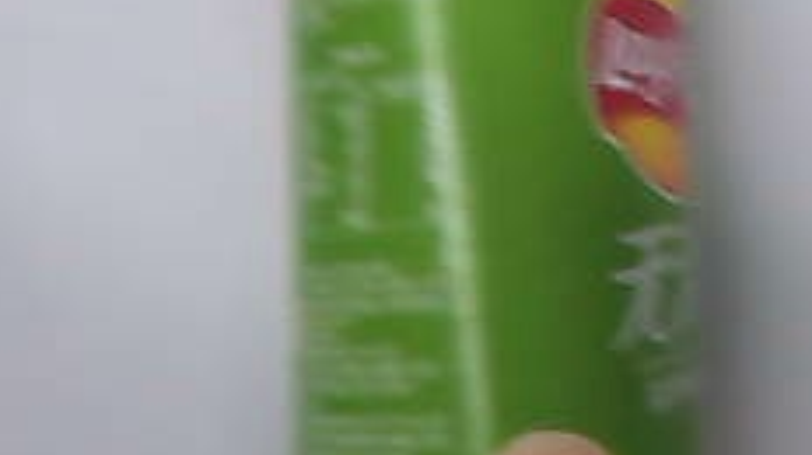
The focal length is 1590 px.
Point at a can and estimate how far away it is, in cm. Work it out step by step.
Location: (495, 407)
Opposite edges: (294, 360), (700, 349)
Size in the image = √((700 - 294)² + (360 - 349)²) = 406 px
Physical size ≈ 6.3 cm
Distance from the camera = focal length × physical size / size in the image = 1590 × 6.3 / 406 = 24.7 cm
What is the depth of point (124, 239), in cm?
32.1
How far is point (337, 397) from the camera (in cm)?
24.0
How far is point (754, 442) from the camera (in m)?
0.291
